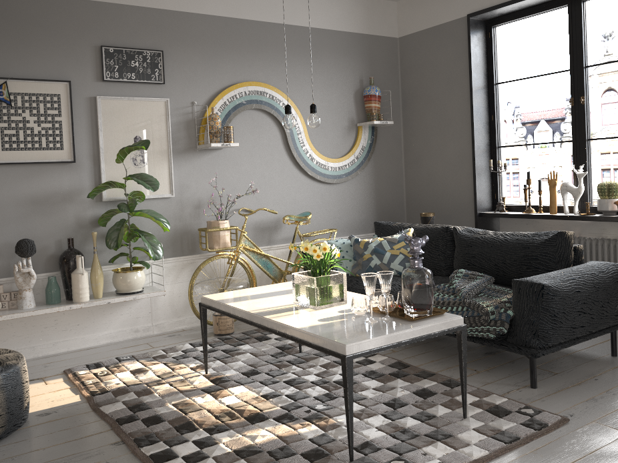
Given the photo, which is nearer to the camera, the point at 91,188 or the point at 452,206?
the point at 91,188

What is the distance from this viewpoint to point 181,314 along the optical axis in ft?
16.2

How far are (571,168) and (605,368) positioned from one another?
3766cm

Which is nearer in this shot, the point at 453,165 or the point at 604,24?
the point at 453,165

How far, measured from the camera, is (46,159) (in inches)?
167

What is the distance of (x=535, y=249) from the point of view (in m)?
3.77

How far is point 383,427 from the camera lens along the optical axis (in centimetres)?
283

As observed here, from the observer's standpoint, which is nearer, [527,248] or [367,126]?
[527,248]

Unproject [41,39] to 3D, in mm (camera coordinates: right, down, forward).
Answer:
(-1946, -1392, 4184)

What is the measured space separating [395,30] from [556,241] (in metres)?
3.28

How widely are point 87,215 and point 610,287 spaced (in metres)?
3.60

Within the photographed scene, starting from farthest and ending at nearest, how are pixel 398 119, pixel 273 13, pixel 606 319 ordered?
pixel 398 119, pixel 273 13, pixel 606 319

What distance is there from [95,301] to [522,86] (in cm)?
4056

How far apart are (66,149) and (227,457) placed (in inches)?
108

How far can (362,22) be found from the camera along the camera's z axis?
231 inches

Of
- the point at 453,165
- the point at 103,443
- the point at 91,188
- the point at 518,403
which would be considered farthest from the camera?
the point at 453,165

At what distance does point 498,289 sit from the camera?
143 inches

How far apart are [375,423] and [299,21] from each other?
12.7ft

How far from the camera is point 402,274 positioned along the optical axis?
2.88 metres

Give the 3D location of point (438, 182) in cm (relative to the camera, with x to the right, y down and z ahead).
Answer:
(129, -49, 589)

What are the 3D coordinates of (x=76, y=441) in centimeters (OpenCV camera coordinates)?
(-111, 100, 286)

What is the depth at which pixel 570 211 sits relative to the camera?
16.3 feet

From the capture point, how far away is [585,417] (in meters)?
2.89
